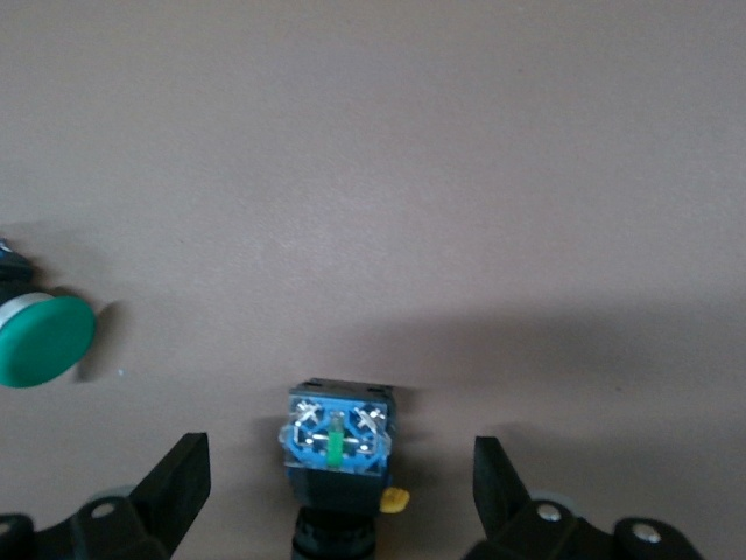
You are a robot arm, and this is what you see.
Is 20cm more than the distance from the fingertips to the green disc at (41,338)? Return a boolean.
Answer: true
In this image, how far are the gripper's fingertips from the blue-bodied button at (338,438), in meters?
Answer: About 0.025m straight-line.
